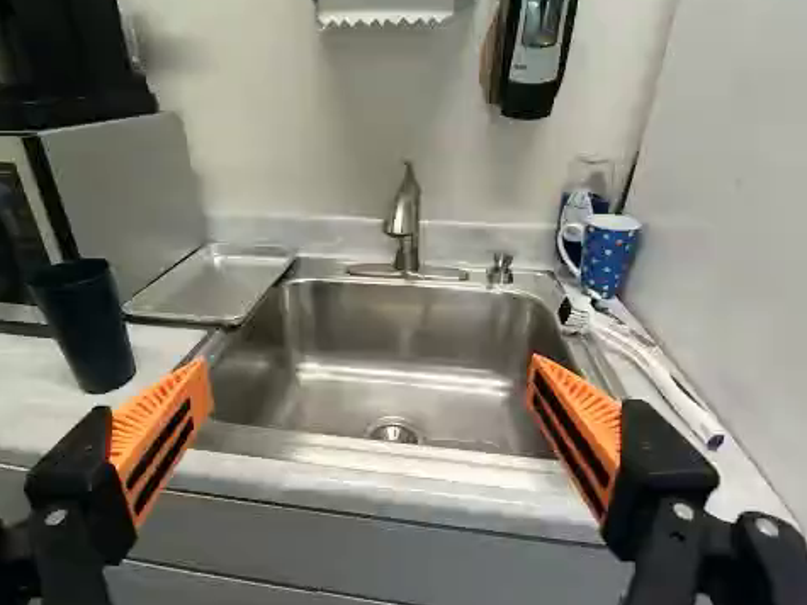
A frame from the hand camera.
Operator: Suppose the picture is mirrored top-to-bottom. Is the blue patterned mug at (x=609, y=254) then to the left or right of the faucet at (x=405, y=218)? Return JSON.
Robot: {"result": "right"}
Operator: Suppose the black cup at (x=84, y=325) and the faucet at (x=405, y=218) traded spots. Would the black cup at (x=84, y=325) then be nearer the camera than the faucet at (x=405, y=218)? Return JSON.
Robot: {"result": "no"}
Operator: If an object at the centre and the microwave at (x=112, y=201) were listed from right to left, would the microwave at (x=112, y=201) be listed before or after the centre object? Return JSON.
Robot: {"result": "after"}
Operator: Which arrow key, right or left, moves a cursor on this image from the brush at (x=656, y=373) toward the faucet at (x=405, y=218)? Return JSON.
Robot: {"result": "left"}
